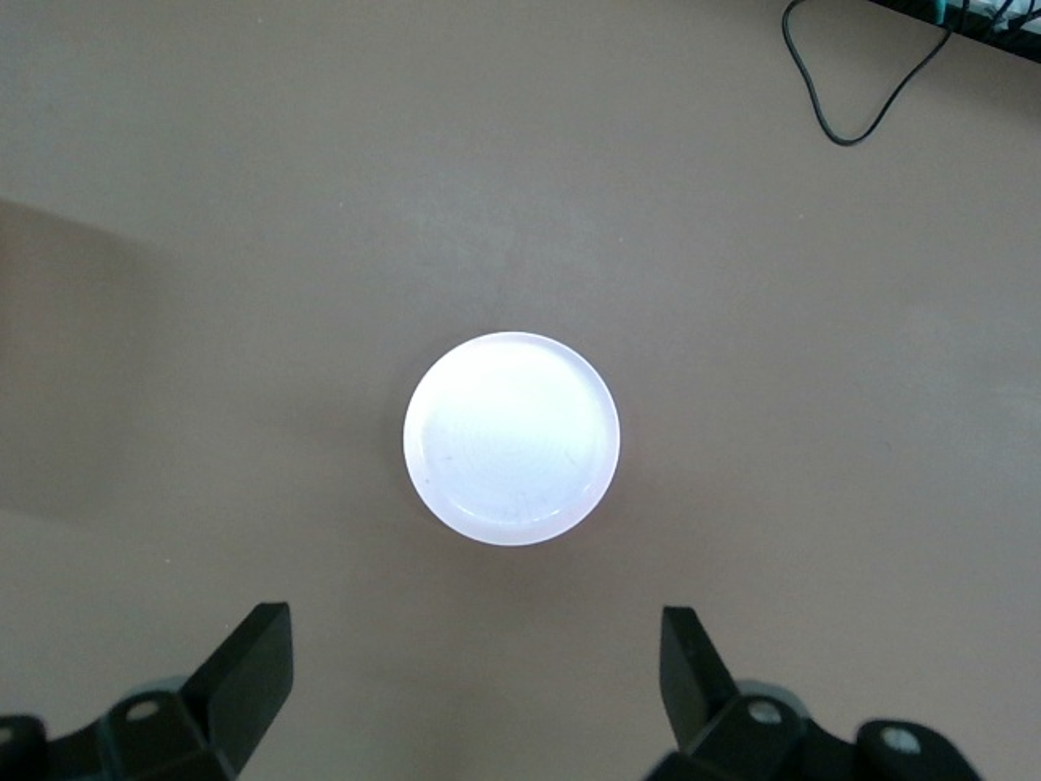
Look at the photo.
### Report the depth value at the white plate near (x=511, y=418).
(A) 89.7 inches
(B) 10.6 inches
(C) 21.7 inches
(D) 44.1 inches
C

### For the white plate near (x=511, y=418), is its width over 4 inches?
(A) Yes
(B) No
A

